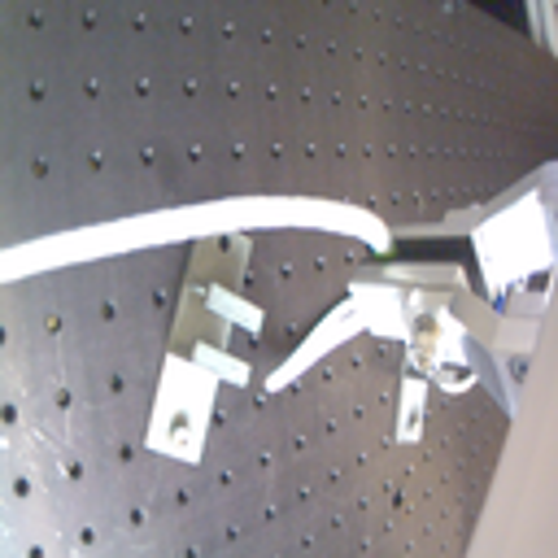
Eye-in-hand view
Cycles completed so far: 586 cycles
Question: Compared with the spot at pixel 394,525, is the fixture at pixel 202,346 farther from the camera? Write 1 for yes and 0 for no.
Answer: 0

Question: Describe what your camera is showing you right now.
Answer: I'm looking at a metal surface covered in a regular grid of holes. A thick white cable curves in from the left to a pale device on the right, and a flat metal piece with two raised tabs is fixed to the surface below it. A white lever-like part sticks out from beneath the device.

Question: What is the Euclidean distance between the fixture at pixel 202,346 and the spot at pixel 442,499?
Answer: ~0.262 meters

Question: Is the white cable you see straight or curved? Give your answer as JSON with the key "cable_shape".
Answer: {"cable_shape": "curved"}

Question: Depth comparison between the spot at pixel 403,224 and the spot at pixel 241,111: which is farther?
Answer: the spot at pixel 403,224

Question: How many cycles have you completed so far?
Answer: I have completed 586 cycles so far.

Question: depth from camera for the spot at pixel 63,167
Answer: ~0.178 meters

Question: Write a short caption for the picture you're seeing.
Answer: A white cable and metal hardware on a perforated metal surface.

